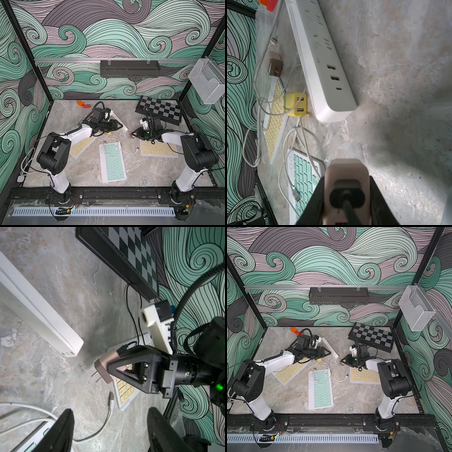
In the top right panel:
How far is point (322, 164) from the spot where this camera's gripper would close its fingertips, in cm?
11.9

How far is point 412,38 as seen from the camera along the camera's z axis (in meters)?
0.101

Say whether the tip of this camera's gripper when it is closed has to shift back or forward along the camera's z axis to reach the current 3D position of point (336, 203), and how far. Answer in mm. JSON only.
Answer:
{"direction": "back", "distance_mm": 26}

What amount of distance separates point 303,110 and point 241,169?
0.666 meters

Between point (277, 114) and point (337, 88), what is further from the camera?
point (277, 114)

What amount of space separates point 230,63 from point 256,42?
14.8cm

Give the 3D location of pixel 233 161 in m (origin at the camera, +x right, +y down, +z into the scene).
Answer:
(-0.514, 0.219, 0.634)

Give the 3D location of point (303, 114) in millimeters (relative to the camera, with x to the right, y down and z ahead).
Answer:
(-64, 2, 232)

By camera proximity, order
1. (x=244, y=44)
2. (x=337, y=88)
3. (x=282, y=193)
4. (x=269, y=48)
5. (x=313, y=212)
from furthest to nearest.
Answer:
1. (x=244, y=44)
2. (x=269, y=48)
3. (x=282, y=193)
4. (x=337, y=88)
5. (x=313, y=212)

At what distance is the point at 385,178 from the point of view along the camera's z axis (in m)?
0.125

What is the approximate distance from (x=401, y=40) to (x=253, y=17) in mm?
764

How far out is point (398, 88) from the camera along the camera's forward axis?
11.1cm

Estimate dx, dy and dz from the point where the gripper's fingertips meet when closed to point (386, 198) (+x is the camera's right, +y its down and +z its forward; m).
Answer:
(0.042, 0.031, 0.030)

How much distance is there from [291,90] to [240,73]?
1.641ft

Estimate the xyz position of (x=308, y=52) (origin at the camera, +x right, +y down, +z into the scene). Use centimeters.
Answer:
(-3.3, -6.0, 13.7)

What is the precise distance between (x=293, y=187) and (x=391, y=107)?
286mm

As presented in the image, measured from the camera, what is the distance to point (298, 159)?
269 mm

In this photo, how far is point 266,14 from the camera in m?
0.430

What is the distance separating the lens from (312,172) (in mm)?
227

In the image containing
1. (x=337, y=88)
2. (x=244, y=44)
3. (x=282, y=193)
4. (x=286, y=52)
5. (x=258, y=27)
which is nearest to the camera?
(x=337, y=88)

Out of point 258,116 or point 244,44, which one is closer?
point 258,116

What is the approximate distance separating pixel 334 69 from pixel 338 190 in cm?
11.6

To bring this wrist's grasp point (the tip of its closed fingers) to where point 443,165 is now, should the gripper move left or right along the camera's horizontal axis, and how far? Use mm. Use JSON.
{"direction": "right", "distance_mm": 71}

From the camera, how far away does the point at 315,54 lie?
0.136m

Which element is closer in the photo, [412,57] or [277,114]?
[412,57]

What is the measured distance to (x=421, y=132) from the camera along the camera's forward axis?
0.099m

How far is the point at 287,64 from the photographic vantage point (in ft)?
0.979
